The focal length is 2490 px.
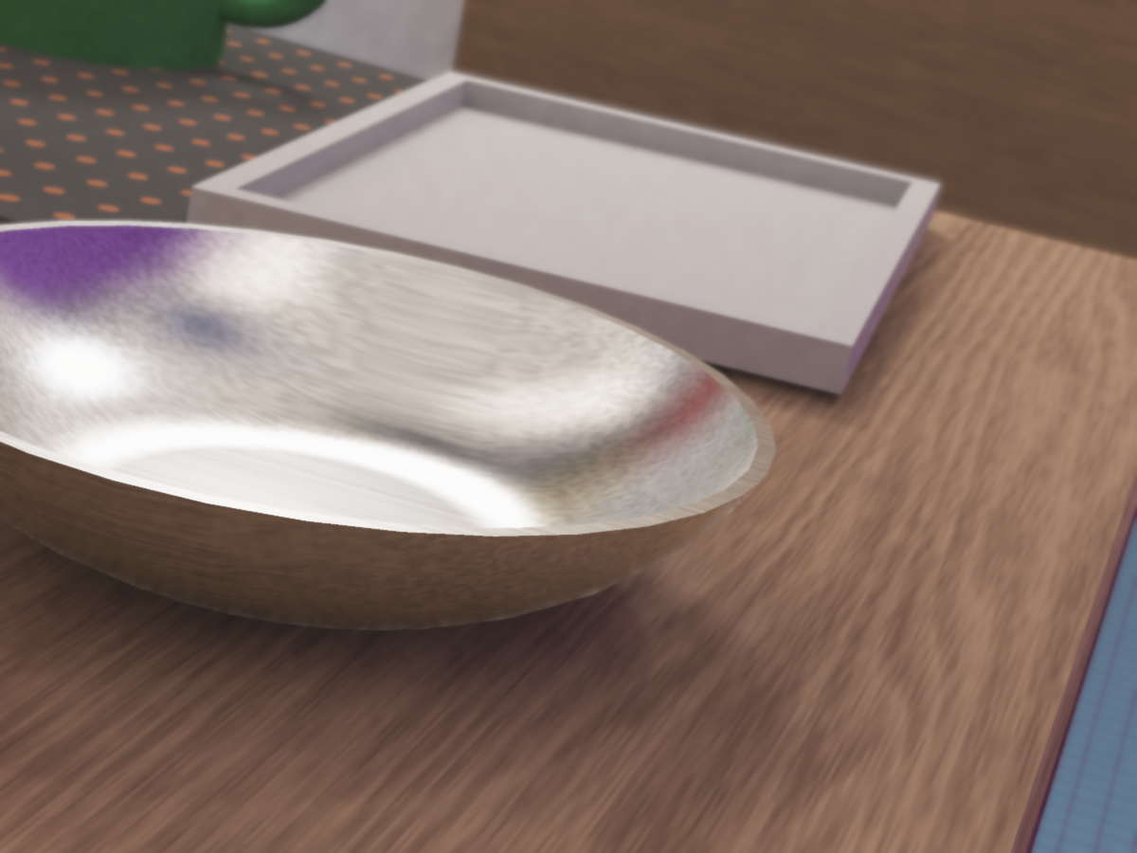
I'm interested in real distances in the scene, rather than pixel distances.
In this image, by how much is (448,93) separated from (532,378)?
0.310 meters

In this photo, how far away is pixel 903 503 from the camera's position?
0.500 m

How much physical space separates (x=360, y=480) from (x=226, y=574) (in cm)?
9.3

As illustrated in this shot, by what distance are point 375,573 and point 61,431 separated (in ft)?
0.348

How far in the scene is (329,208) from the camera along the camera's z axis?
621 mm

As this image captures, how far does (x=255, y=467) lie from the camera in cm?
43.8

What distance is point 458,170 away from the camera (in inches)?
27.24

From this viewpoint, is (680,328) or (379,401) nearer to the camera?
(379,401)

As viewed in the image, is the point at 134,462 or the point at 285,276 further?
the point at 285,276

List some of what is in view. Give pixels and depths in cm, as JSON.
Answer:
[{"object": "bowl", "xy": [345, 427], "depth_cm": 46.1}]

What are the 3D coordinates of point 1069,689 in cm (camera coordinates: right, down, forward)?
(8.5, 4.5, 42.2)

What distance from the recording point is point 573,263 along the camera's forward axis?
0.614 metres

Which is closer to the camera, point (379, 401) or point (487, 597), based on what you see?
point (487, 597)

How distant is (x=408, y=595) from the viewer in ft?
1.161

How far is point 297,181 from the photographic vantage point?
634 mm

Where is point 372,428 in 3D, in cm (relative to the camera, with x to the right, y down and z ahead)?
(-3.6, 0.0, 46.2)

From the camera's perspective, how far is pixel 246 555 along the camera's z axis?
1.129 ft

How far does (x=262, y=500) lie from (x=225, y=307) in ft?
0.198
